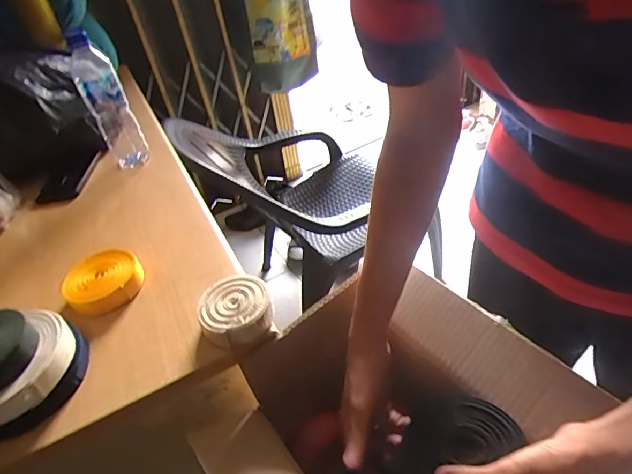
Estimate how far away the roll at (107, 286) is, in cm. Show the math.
Edge pixels: (65, 301), (141, 264)
True size ~ 10.4 cm
Apparent size = sqrt((141 - 65)**2 + (301 - 264)**2) = 85 px
Focal length ~ 410 px
Depth = focal length * true size / apparent size = 410 * 10.4 / 85 = 50.2 cm
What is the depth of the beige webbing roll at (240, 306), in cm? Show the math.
Edge pixels: (197, 311), (273, 311)
True size ~ 8.3 cm
Apparent size = 273 - 197 = 76 px
Depth = focal length * true size / apparent size = 410 * 8.3 / 76 = 44.8 cm
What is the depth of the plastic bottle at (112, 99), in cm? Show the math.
Edge pixels: (72, 31), (140, 166)
True size ~ 26.8 cm
Apparent size = sqrt((140 - 72)**2 + (166 - 31)**2) = 151 px
Depth = focal length * true size / apparent size = 410 * 26.8 / 151 = 72.8 cm
